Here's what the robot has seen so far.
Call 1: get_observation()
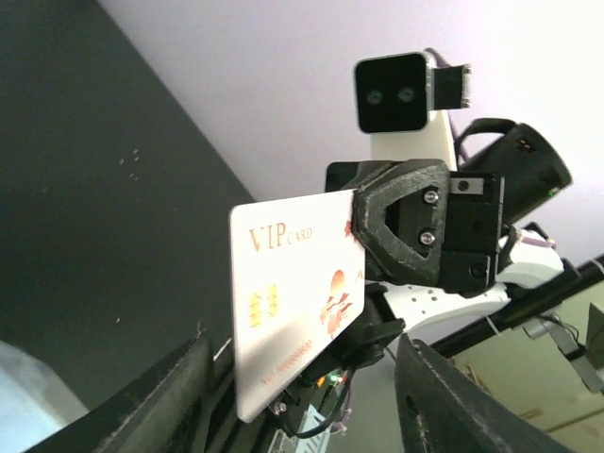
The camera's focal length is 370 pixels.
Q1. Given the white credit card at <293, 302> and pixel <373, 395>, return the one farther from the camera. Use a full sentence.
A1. Seen from the camera, of the white credit card at <293, 302> and pixel <373, 395> the further one is pixel <373, 395>.

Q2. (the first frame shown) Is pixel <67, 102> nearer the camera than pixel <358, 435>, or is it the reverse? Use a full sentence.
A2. Between pixel <67, 102> and pixel <358, 435>, the one more in the foreground is pixel <67, 102>.

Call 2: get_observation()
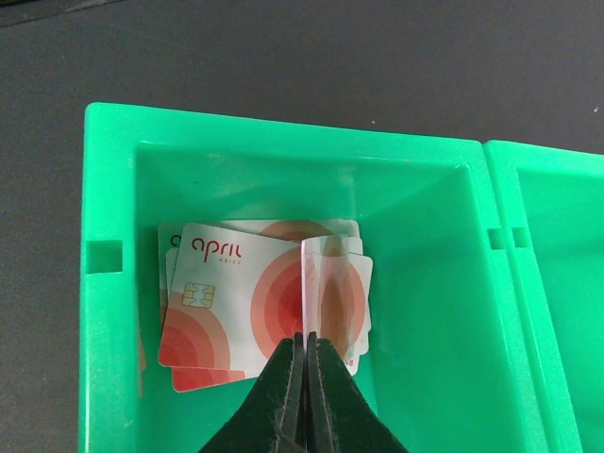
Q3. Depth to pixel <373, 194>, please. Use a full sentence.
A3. Pixel <373, 194> appears at a camera distance of 14.3 cm.

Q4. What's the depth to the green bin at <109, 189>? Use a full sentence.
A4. The green bin at <109, 189> is at a depth of 8.1 cm.

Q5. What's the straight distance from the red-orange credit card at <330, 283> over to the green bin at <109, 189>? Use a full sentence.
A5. The Euclidean distance from the red-orange credit card at <330, 283> to the green bin at <109, 189> measures 8.7 cm.

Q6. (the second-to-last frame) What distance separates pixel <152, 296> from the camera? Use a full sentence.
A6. Along the camera's viewing axis, pixel <152, 296> is 36.9 cm out.

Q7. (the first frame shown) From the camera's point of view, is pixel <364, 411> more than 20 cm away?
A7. Yes.

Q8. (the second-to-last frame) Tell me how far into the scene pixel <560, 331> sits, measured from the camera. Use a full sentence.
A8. Along the camera's viewing axis, pixel <560, 331> is 68.0 cm out.

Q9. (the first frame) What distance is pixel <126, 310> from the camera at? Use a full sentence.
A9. The distance between the lens and pixel <126, 310> is 33.6 cm.

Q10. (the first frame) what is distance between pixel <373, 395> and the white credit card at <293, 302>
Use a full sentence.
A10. The white credit card at <293, 302> lies at a distance from pixel <373, 395> of about 58.8 cm.

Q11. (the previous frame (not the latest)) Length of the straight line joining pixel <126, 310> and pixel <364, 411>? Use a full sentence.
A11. The Euclidean distance from pixel <126, 310> to pixel <364, 411> measures 40.1 cm.

